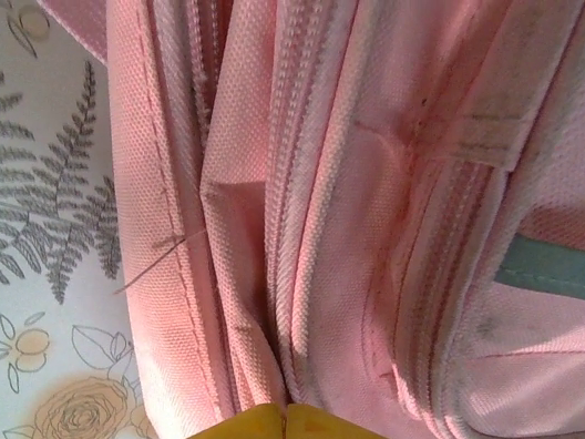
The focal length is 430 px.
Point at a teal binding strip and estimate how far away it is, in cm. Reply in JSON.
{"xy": [535, 265], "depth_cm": 9.4}
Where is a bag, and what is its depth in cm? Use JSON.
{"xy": [388, 180], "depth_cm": 9.5}
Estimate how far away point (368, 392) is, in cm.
11.7
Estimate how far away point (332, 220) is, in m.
0.090
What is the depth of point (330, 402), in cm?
11.0
